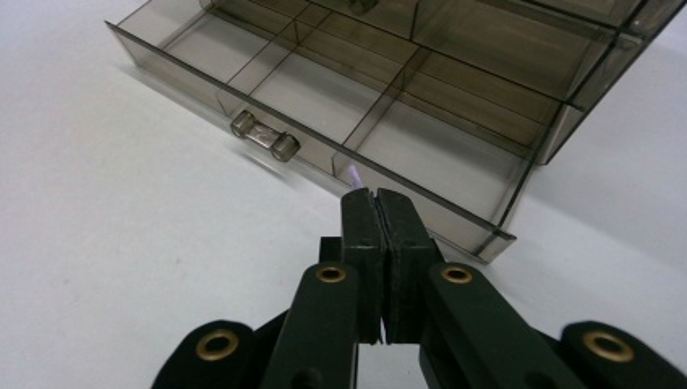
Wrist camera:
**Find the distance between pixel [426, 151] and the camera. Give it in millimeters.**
I'd say 177 millimeters.

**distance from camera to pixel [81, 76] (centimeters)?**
It's roughly 21.2 centimeters from the lens.

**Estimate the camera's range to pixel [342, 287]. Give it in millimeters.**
The depth is 66 millimeters.

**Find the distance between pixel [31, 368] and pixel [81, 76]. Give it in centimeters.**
That's roughly 16.3 centimeters.

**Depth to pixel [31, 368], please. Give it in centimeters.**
I'd estimate 13.3 centimeters.

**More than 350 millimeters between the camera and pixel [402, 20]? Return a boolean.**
False

